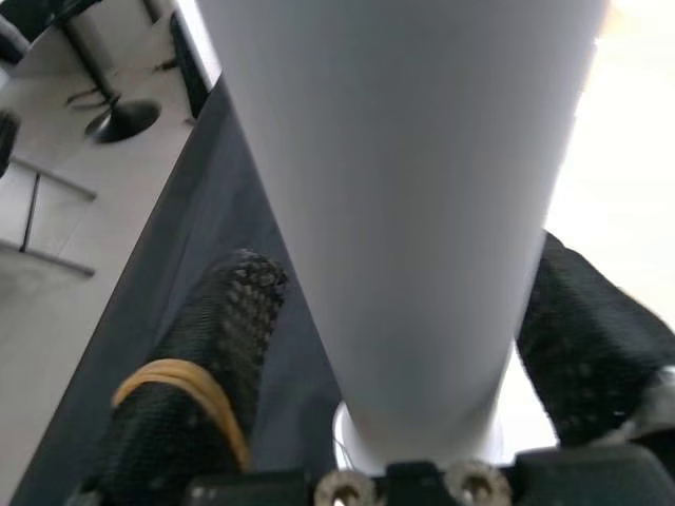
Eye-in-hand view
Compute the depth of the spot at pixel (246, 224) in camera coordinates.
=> around 0.337 m
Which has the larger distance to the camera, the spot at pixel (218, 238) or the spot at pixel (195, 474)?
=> the spot at pixel (218, 238)
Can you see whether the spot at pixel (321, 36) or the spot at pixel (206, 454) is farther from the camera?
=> the spot at pixel (206, 454)
